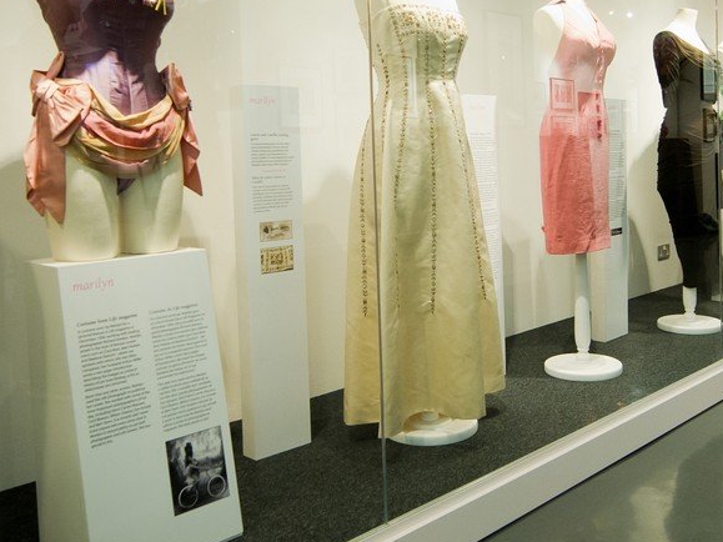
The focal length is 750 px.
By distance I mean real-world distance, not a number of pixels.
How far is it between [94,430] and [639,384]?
2146 millimetres

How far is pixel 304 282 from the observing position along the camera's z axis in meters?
2.67

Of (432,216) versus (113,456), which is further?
(432,216)

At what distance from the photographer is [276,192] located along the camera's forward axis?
2.58 metres

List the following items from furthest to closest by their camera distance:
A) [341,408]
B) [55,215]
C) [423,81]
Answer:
[341,408], [423,81], [55,215]

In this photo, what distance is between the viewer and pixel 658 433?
2877 millimetres

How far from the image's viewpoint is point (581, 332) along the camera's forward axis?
324cm

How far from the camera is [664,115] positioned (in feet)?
12.2

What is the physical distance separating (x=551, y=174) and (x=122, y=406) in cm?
193

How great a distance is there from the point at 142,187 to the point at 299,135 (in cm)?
79

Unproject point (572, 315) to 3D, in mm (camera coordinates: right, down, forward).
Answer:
(1114, 223, 3862)

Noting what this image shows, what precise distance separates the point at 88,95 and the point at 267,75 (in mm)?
726

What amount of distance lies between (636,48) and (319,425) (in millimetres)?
2358

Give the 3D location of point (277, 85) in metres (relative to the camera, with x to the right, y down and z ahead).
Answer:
(-0.26, -0.60, 2.40)

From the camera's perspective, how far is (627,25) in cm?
328

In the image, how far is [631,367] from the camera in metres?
3.20

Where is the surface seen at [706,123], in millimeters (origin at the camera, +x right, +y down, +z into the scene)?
(1798, -777, 3726)

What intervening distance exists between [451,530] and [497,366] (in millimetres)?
715

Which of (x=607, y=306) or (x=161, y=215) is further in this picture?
(x=607, y=306)

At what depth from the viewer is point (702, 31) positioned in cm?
368

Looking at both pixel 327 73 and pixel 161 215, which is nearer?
pixel 161 215

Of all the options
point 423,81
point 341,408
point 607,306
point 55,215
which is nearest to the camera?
point 55,215

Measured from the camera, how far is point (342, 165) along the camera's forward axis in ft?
8.45
